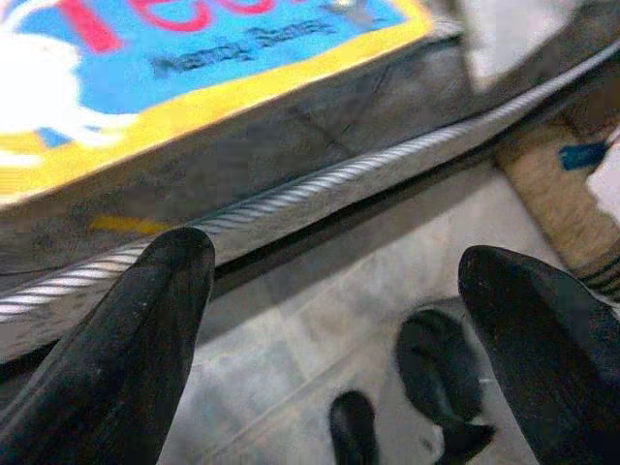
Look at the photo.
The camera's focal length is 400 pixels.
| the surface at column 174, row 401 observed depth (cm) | 7.6 |
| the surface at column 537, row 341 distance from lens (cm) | 7.1 |
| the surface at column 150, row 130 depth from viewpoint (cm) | 11.0 |
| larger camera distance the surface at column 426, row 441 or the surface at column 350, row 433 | surface at column 350, row 433 |
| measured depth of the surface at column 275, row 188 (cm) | 19.6 |
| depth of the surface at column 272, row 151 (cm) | 16.5 |
